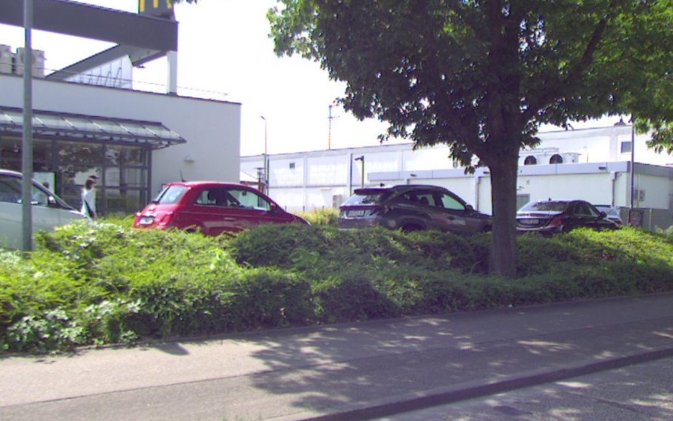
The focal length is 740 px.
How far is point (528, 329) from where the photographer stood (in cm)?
986

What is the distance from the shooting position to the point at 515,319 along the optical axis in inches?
420

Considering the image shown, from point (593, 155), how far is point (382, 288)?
42594 millimetres

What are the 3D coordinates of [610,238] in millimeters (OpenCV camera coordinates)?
(6622, 652, 17844)

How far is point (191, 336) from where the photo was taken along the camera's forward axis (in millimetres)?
8326

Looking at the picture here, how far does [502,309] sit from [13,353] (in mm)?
7257

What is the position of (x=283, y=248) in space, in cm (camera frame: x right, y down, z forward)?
(-80, 56, 1134)

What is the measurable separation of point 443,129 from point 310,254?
4.47 m

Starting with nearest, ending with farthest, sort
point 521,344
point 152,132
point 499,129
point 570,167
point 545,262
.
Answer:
point 521,344 < point 499,129 < point 545,262 < point 152,132 < point 570,167

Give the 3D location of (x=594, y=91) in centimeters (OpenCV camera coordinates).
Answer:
(513, -228, 1475)

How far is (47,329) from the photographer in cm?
736

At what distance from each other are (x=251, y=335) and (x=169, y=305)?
3.30 ft

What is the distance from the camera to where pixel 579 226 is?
1897cm

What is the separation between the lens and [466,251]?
47.6ft

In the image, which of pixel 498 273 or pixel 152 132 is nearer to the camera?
pixel 498 273

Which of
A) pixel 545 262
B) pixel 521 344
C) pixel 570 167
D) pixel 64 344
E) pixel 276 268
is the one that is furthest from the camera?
pixel 570 167

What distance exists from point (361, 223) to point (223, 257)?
5.61 m

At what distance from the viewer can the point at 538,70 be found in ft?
44.1

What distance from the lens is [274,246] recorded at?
37.7 ft

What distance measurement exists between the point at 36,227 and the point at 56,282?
346 cm

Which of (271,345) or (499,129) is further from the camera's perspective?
(499,129)

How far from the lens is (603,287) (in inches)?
545

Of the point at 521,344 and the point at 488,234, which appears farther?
the point at 488,234
